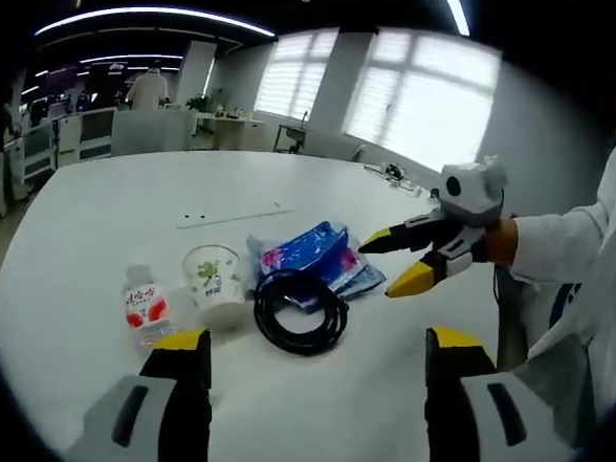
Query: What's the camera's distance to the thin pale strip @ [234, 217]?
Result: Approx. 444mm.
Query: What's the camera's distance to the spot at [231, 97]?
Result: Approx. 4652mm.
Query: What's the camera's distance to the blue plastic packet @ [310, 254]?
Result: Approx. 318mm.
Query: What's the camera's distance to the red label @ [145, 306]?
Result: Approx. 152mm.
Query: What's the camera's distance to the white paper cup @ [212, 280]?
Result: Approx. 210mm.
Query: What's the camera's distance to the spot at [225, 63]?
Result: Approx. 4764mm.
